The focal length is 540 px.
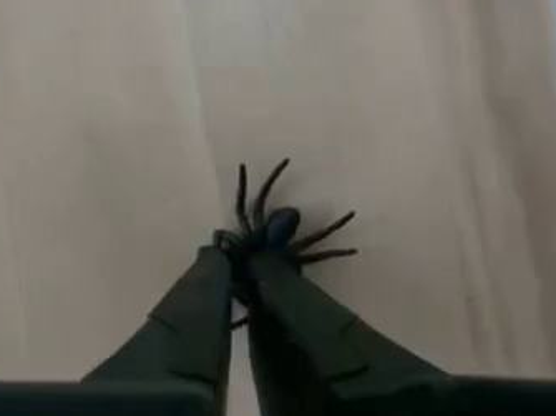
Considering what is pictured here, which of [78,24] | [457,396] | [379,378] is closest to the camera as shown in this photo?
[457,396]

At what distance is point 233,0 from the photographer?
108mm

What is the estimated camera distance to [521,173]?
0.392ft

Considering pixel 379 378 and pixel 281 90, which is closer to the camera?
pixel 379 378

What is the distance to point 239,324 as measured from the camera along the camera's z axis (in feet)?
0.341

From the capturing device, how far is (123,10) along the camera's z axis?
4.10 inches

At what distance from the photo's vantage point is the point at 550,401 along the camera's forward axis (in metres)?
0.039

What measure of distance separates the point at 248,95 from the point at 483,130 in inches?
1.93

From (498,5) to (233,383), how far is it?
0.312 feet

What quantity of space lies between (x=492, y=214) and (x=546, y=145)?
1.8 centimetres

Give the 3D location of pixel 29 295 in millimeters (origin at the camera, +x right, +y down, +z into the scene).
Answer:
(-51, 18, 105)

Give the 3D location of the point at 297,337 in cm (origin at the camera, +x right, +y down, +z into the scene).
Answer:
(0.2, 1.7, 7.2)

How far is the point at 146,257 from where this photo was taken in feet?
0.354

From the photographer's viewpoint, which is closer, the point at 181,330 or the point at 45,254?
the point at 181,330

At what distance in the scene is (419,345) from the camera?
0.118 m

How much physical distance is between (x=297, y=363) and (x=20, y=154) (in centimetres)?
7.0

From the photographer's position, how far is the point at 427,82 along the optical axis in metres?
0.115

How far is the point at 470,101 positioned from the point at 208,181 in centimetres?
5.6

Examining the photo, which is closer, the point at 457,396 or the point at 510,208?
the point at 457,396

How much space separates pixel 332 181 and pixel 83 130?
52mm

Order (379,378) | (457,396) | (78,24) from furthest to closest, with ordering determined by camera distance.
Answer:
(78,24) > (379,378) > (457,396)

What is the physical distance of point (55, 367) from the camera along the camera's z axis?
0.106 m

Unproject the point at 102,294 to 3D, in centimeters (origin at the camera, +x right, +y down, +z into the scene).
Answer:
(-3.6, 1.8, 10.7)
